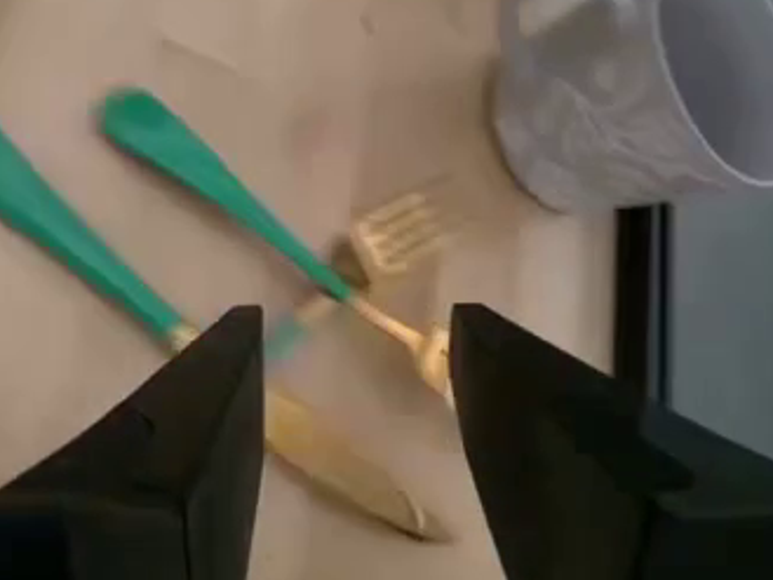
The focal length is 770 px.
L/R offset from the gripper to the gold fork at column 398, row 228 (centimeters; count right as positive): 3.8
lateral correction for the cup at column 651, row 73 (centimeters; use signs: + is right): 12.4
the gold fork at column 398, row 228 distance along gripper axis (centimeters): 19.2
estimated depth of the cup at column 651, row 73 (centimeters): 27.4
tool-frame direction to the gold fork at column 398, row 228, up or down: down
